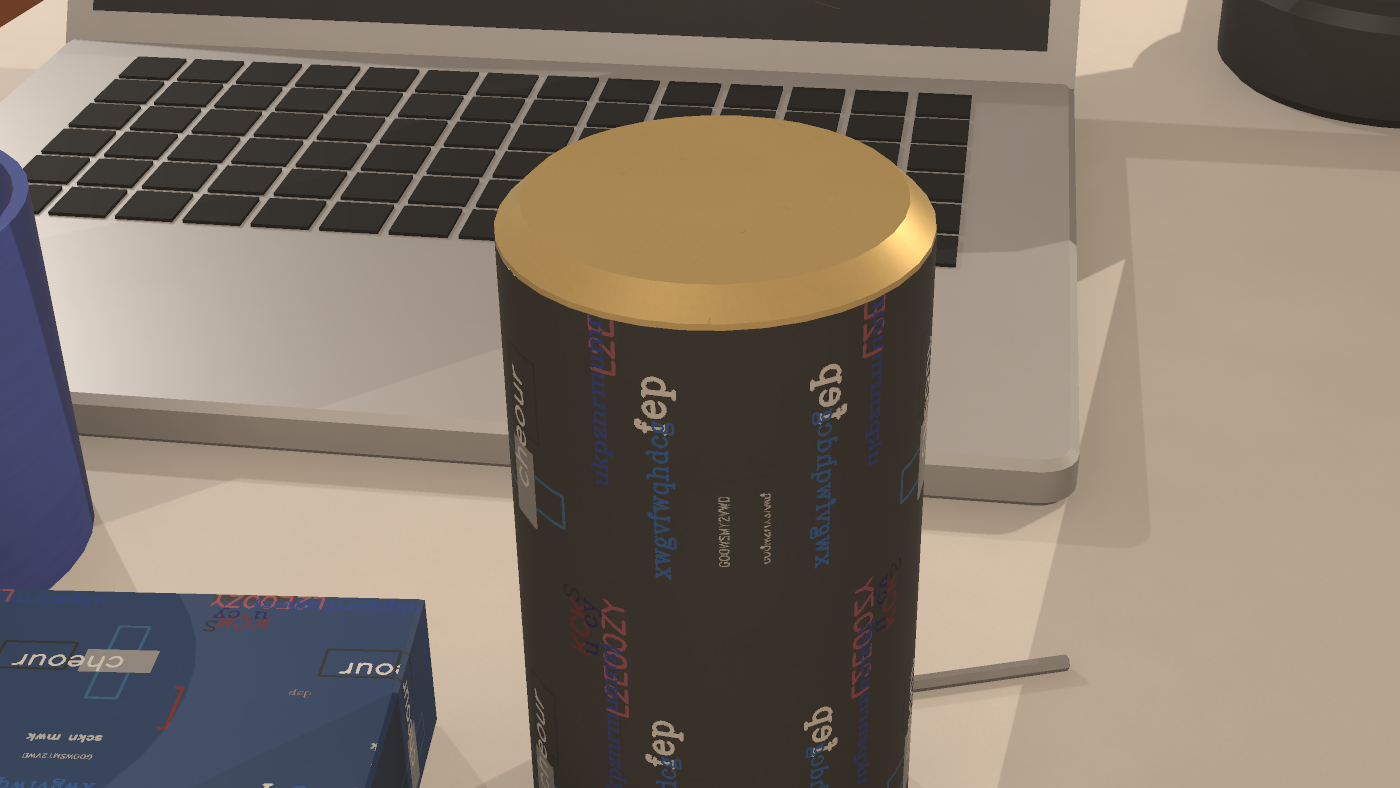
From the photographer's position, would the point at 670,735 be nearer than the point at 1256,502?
Yes

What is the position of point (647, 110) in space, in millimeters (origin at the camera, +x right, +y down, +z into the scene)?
(-16, -84, 606)

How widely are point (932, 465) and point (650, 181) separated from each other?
0.513ft

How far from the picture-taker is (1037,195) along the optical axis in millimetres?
554

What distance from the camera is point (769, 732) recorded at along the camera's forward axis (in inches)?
12.38

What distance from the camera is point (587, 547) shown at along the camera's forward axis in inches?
11.94

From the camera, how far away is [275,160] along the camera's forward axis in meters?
0.578

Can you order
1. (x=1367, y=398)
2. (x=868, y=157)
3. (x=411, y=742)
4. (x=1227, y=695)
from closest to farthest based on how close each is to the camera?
(x=868, y=157), (x=411, y=742), (x=1227, y=695), (x=1367, y=398)

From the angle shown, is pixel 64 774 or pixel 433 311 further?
pixel 433 311

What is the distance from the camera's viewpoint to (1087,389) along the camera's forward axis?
0.489 meters

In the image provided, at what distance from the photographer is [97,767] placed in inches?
13.12

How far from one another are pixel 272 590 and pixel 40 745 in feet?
0.296

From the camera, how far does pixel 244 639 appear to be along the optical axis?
36.2 centimetres

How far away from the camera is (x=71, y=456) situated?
0.429m

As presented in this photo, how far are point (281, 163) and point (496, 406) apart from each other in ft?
0.492

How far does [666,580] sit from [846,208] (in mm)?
61

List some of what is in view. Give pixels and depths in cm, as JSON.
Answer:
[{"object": "can", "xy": [717, 453], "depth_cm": 28.7}]

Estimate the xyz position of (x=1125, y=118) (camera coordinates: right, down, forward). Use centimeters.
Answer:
(13.1, -8.5, 62.8)
